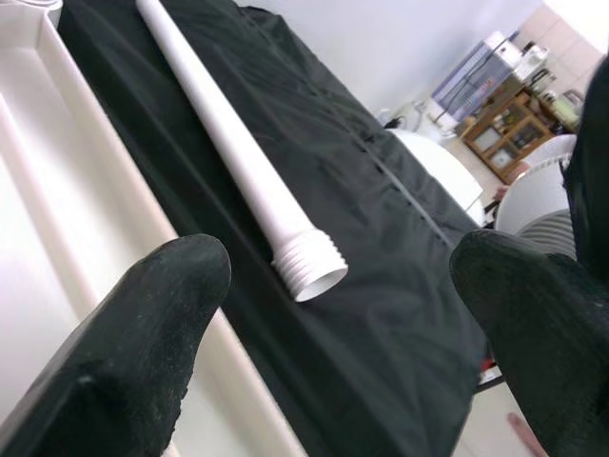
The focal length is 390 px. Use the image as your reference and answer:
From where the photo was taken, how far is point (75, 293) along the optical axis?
17.8 centimetres

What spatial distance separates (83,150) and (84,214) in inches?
2.04

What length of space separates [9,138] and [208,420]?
0.18 m

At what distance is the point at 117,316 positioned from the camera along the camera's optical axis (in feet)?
0.20

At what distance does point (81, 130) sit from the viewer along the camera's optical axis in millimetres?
243

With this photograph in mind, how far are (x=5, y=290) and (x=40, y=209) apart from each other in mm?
45

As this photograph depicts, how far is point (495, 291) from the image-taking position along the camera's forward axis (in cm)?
8.4

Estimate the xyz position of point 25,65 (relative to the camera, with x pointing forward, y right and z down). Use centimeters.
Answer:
(25.5, -18.6, -10.6)

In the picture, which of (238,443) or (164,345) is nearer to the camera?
(164,345)

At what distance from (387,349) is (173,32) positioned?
35.7 centimetres

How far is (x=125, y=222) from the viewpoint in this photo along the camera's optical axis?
21.6cm

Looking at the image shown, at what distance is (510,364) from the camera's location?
0.08 meters

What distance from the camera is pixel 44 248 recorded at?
0.18 metres

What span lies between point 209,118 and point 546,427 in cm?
32.5

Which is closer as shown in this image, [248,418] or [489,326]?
[489,326]

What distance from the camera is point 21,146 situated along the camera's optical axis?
0.21 metres

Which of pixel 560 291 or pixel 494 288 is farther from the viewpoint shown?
pixel 494 288

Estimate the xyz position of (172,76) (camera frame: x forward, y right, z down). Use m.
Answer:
(0.372, -0.130, -0.144)

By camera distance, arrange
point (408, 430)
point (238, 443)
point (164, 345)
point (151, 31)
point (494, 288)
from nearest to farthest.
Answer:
1. point (164, 345)
2. point (494, 288)
3. point (238, 443)
4. point (408, 430)
5. point (151, 31)

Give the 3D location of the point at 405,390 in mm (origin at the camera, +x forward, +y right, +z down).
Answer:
(273, 70, 117)

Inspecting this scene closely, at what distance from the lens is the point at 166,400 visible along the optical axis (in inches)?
2.59

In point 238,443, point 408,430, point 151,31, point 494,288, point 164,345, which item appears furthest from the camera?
point 151,31

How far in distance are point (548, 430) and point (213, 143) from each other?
0.31 m
